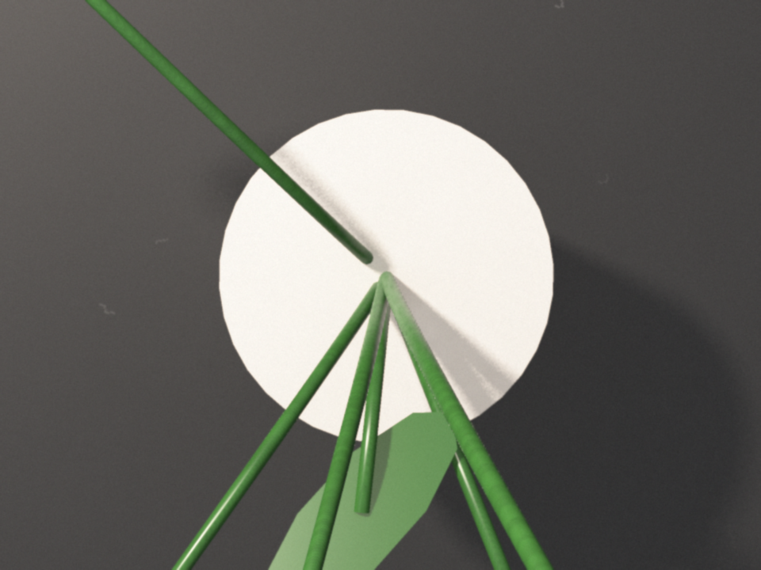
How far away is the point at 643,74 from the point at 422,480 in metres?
0.195

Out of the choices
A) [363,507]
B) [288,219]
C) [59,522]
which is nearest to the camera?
[363,507]

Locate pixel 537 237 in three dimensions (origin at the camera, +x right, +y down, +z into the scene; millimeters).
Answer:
(44, -13, 598)

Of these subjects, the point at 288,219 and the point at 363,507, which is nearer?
the point at 363,507

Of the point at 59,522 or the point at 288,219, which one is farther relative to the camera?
the point at 59,522

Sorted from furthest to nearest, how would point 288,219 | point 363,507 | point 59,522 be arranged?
point 59,522 > point 288,219 > point 363,507

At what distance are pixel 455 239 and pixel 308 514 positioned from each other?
0.324 ft

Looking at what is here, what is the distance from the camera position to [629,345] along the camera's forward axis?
26.88 inches

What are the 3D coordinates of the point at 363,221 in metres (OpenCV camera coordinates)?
(-0.005, -0.018, 0.598)

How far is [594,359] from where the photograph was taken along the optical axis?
2.240 feet

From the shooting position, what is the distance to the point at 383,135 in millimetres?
597

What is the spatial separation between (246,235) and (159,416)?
107mm

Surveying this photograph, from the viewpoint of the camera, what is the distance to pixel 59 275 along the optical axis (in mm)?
682

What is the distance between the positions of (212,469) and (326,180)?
0.130 m

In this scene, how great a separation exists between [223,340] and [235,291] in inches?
3.41

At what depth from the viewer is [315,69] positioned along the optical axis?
2.232 ft

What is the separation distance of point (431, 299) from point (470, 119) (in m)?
0.101

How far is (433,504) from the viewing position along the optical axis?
68.4 centimetres

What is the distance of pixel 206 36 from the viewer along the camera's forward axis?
0.680 m

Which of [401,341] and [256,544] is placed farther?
[256,544]

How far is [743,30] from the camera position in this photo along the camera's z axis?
68.0cm

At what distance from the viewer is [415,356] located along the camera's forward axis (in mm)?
445

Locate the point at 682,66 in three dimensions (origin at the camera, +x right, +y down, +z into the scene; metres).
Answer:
(0.096, -0.070, 0.680)
